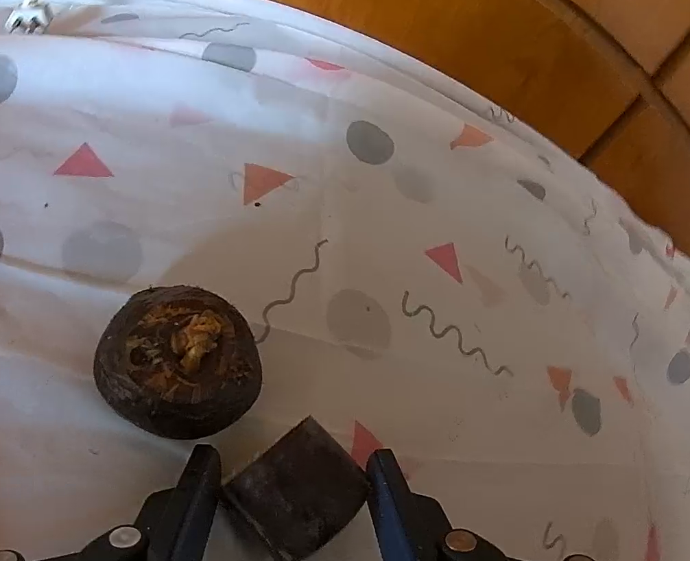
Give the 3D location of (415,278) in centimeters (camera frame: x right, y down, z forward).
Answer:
(3.4, -0.2, 20.4)

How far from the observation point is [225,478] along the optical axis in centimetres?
10.9

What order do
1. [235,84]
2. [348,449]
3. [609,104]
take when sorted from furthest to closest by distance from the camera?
[609,104], [235,84], [348,449]

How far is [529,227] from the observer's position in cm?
28.5

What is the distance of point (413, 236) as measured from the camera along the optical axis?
0.731 feet

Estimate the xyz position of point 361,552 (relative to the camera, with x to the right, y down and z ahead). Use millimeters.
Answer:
(8, 85, 113)

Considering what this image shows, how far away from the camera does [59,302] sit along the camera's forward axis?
0.115 metres

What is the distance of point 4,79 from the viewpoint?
0.149 meters

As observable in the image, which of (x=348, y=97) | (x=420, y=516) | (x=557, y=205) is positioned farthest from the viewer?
(x=557, y=205)

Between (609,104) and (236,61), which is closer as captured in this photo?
(236,61)

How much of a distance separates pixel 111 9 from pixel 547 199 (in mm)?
377

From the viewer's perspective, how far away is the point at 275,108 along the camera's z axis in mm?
224

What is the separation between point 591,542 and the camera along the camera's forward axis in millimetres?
159

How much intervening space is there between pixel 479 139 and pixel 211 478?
0.262 meters

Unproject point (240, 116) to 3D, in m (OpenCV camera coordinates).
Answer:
(-0.054, -0.091, 0.214)

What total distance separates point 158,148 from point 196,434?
0.137 metres

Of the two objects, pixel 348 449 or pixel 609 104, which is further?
pixel 609 104

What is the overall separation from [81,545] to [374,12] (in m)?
0.399

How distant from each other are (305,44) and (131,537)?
1.060ft

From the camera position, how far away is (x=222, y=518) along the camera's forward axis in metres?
0.101

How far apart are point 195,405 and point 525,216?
0.264 m

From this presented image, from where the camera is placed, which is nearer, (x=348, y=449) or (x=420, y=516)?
(x=420, y=516)

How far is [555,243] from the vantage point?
0.931 feet
